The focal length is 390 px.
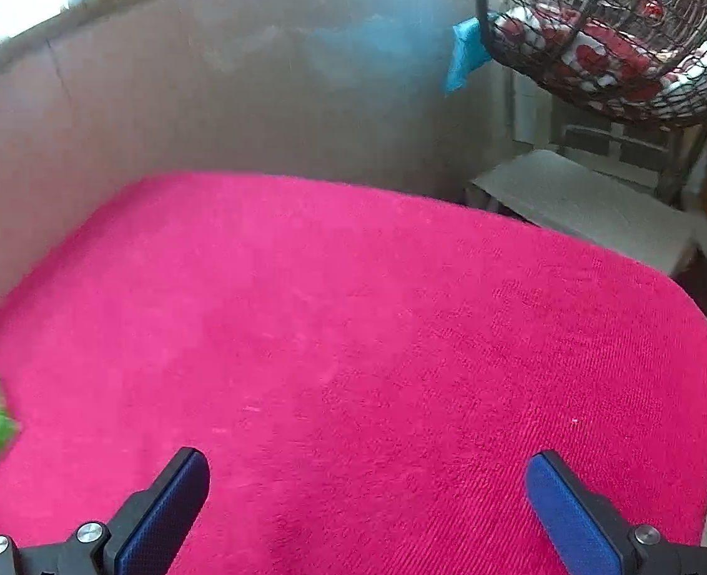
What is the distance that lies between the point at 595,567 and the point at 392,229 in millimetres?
214

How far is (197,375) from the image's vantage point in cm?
18.4

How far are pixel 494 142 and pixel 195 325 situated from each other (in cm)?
161.4

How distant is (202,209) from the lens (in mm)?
316

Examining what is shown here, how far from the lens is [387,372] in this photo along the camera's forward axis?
165 mm

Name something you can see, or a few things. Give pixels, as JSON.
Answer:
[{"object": "wire hanging chair", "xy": [622, 9]}]

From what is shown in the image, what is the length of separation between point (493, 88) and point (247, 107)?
3.976ft

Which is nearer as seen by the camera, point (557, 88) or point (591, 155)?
point (557, 88)

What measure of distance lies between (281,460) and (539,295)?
147mm

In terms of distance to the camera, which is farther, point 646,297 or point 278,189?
point 278,189

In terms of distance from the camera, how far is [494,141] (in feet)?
4.941

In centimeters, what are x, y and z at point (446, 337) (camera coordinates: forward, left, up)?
(17.4, -4.3, -2.3)

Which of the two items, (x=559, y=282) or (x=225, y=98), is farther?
(x=225, y=98)

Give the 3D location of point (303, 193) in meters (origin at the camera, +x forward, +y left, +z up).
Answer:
(0.298, 0.040, 0.075)

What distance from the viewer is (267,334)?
19.6 cm

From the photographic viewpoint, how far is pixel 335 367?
0.568 ft

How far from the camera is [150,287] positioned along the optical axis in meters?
0.248

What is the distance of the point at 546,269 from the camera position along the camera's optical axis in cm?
19.4
